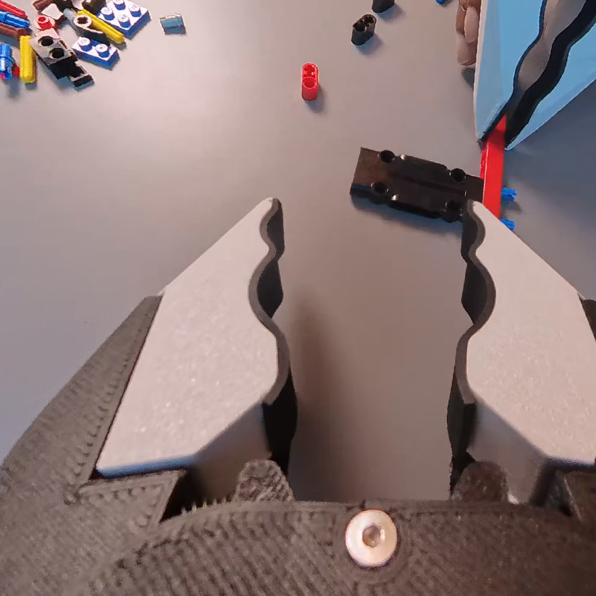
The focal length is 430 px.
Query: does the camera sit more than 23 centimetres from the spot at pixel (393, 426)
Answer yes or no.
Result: no
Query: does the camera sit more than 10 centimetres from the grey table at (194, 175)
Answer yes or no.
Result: yes
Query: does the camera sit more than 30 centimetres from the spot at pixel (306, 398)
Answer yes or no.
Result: no
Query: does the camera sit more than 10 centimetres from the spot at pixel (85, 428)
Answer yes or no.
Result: no
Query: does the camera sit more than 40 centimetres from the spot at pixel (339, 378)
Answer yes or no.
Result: no
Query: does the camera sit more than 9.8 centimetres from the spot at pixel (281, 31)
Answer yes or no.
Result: yes
